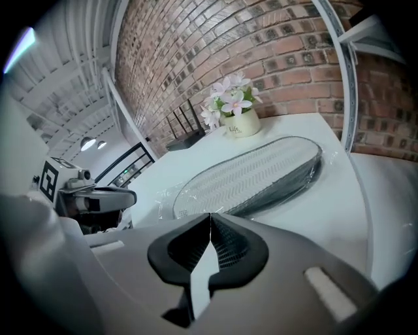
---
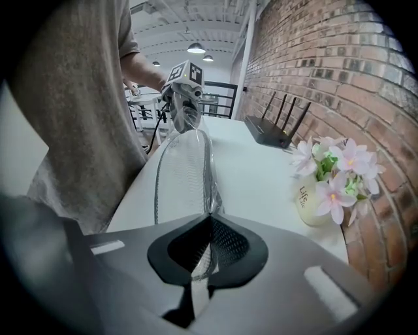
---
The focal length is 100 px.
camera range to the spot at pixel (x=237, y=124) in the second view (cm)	51
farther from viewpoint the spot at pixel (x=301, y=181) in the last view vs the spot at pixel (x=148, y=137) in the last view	spot at pixel (x=148, y=137) in the last view
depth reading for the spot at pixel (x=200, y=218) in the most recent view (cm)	10
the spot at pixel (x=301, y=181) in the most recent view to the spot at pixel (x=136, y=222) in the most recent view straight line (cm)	45
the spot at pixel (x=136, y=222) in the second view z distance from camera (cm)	14
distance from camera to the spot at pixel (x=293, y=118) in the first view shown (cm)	28
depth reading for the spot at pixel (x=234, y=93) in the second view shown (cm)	145
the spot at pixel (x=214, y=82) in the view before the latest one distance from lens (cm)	42
